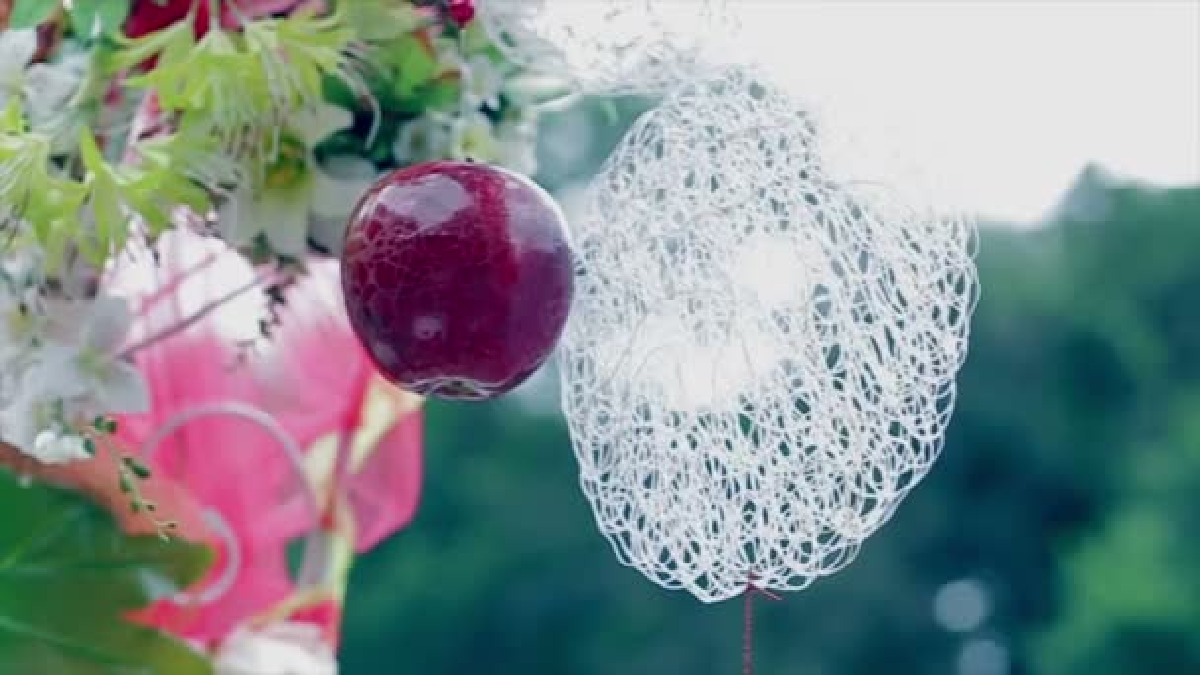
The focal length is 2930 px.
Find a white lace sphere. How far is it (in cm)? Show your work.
Position in the image: (754, 342)
Edge pixels: (743, 591), (758, 77)
Apparent size = √((758 − 743)² + (591 − 77)²) = 514 px
Physical size ≈ 16.8 cm
Distance = focal length × physical size ÷ apparent size = 2930 × 16.8 ÷ 514 = 95.8 cm
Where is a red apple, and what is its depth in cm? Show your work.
Position in the image: (456, 277)
Edge pixels: (425, 164), (490, 397)
Apparent size = √((490 − 425)² + (397 − 164)²) = 242 px
Physical size ≈ 7.5 cm
Distance = focal length × physical size ÷ apparent size = 2930 × 7.5 ÷ 242 = 90.8 cm
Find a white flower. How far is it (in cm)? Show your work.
Position in the image: (299, 190)
Edge pixels: (243, 245), (350, 115)
Apparent size = √((350 − 243)² + (245 − 115)²) = 168 px
Physical size ≈ 6.0 cm
Distance = focal length × physical size ÷ apparent size = 2930 × 6.0 ÷ 168 = 104.6 cm
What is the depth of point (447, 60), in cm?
105.1
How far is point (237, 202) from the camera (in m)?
1.018
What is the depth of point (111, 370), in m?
1.026
